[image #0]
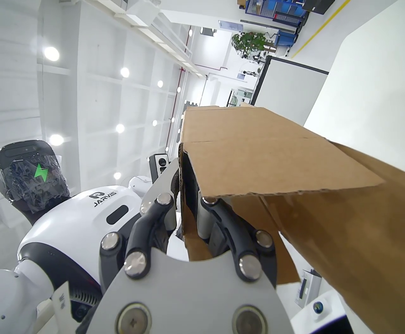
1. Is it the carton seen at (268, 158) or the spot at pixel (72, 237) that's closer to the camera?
the carton seen at (268, 158)
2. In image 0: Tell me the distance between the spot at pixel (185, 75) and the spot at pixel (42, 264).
8.37 metres
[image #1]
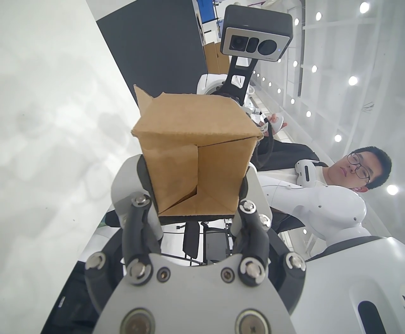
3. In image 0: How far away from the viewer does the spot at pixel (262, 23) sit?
4.17 metres
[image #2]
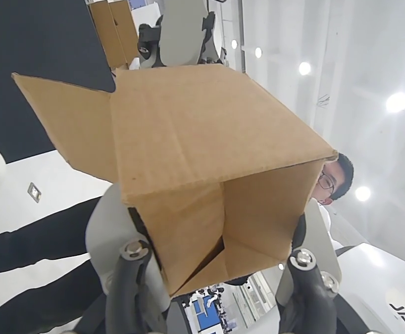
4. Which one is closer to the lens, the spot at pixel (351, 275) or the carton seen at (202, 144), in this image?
the carton seen at (202, 144)
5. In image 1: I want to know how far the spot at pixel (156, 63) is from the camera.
0.85 metres
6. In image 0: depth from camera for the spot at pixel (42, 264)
0.27 metres
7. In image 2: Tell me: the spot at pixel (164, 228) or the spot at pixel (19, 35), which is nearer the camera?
the spot at pixel (164, 228)
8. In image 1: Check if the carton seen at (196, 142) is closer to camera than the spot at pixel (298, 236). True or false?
true
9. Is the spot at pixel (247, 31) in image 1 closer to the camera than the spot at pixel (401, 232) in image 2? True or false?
true
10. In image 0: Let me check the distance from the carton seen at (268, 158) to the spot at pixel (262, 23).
6.05 metres
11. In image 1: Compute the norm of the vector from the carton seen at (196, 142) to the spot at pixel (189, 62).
0.95 metres
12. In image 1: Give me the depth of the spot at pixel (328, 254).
0.26 metres
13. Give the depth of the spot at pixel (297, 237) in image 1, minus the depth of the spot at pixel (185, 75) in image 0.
-2.93 metres
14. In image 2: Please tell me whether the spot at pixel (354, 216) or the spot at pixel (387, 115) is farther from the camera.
the spot at pixel (354, 216)
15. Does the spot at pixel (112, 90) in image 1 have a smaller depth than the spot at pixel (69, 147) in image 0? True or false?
true
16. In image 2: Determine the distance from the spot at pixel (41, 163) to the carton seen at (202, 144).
2.42 metres
